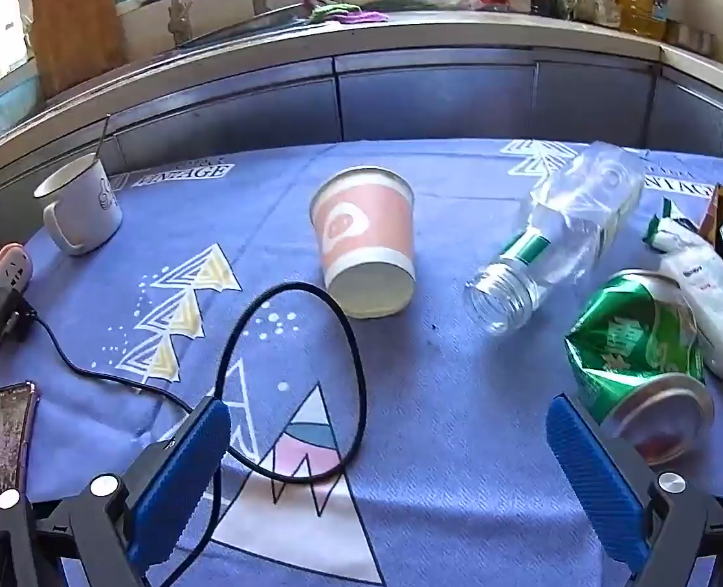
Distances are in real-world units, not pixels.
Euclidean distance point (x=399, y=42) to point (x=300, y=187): 0.349 metres.
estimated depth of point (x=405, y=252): 0.232 metres.
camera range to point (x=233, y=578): 0.151 metres.
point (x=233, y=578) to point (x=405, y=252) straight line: 0.203 metres.
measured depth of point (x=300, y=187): 0.385 metres.
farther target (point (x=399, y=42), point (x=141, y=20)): Point (x=141, y=20).
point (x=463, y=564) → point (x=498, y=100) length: 0.721 metres.
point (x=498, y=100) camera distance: 0.644 metres.
